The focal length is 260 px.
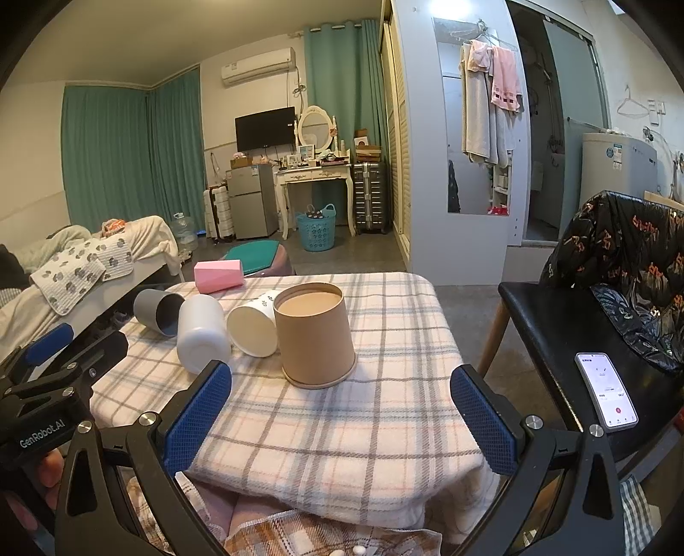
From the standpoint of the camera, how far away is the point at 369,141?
8.238 feet

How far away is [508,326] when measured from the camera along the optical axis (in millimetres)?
1112

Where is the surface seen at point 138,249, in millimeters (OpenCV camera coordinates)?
(-1281, -238, 1282)

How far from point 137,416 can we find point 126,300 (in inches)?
72.66

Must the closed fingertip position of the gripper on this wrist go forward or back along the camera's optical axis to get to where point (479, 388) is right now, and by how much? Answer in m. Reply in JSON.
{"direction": "back", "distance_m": 0.048}

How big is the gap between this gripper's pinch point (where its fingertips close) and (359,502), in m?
0.133

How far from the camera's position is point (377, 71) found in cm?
209.8

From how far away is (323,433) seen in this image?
0.215 m

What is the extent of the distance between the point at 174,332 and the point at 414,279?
17.12 inches

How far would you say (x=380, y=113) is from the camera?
7.694ft

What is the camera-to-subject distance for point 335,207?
2.723 m

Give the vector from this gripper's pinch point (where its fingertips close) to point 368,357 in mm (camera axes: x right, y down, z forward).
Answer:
(30, 47, 178)

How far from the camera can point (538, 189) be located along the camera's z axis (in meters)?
2.079

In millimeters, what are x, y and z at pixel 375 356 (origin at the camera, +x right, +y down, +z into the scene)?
(39, 83, 306)

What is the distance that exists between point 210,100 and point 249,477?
3692 millimetres

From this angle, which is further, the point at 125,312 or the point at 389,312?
the point at 125,312

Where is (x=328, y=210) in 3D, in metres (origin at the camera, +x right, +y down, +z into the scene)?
(-0.116, -0.678, 2.266)

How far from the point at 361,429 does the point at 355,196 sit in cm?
244.9

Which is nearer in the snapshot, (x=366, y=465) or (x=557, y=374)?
(x=366, y=465)

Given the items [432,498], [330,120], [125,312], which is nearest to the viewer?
[432,498]

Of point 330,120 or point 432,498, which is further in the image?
point 330,120

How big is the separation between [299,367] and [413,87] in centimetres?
139.7

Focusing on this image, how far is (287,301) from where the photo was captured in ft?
0.903

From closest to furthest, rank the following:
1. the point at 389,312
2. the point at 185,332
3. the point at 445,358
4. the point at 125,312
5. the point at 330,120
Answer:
the point at 185,332 → the point at 445,358 → the point at 389,312 → the point at 125,312 → the point at 330,120

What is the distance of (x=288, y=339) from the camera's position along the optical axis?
25.4 cm

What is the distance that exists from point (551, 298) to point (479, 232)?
96.9 cm

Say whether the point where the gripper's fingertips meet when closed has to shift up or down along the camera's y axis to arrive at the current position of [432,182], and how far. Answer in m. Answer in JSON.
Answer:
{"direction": "up", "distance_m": 0.587}
